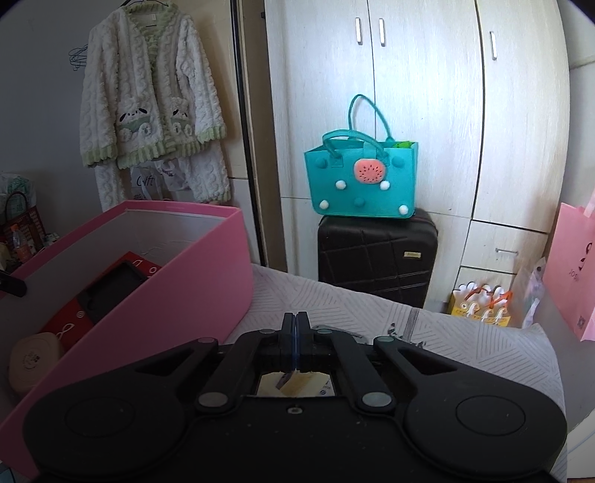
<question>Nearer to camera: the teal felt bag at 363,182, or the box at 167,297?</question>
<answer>The box is closer.</answer>
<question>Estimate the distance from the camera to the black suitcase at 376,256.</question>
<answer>Roughly 76.6 cm from the viewpoint.</answer>
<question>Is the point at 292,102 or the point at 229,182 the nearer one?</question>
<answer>The point at 292,102 is nearer the lens.</answer>
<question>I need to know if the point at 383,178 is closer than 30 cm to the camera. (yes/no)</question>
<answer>No</answer>
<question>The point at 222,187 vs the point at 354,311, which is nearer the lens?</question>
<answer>The point at 354,311 is nearer the lens.</answer>
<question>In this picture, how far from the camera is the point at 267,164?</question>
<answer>About 106.7 cm.</answer>
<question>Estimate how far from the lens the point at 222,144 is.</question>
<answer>Approximately 114.0 cm.</answer>
